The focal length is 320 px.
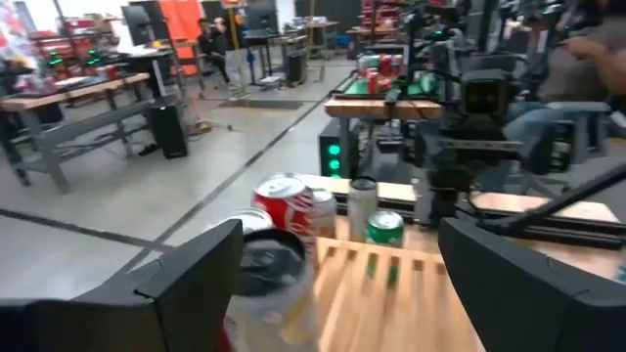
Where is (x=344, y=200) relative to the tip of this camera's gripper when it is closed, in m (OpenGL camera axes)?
(0.067, -0.039, -0.717)

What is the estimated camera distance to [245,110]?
187.30 inches

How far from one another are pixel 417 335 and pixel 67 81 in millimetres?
3798

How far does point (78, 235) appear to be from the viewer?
2218mm

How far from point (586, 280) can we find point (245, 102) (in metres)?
5.295

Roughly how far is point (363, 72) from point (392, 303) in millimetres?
1882

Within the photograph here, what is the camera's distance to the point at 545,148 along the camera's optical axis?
33.6 cm

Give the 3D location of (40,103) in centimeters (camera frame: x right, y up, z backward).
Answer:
(-225.1, 61.8, -257.2)

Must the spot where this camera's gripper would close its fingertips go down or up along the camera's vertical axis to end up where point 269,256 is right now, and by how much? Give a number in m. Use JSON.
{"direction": "down", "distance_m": 0.025}

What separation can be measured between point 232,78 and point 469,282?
5.606 m

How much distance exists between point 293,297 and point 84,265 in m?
2.311

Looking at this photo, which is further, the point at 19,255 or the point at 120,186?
the point at 120,186

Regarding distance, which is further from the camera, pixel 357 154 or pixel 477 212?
pixel 357 154

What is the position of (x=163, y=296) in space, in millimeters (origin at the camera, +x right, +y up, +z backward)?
(-29, -23, -60)

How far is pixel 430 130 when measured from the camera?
0.378 m

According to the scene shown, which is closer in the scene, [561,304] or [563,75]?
[561,304]

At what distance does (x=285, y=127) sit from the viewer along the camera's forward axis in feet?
13.182

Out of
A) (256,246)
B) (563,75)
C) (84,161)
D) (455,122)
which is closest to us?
(256,246)

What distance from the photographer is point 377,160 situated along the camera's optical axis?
2.808 metres

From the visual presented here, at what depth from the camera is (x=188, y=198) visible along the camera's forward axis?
258.8cm

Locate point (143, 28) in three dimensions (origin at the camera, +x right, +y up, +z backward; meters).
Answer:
(-2.066, 1.801, -3.777)

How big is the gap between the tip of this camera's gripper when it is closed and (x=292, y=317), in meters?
0.083

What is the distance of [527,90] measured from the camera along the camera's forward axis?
5.360 feet

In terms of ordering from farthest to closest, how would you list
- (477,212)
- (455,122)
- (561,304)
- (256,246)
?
(477,212), (455,122), (256,246), (561,304)

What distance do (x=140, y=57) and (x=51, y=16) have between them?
3.548ft

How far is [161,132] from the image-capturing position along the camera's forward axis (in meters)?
3.350

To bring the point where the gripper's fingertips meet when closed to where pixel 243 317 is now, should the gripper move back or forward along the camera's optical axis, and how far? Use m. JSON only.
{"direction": "forward", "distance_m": 0.051}
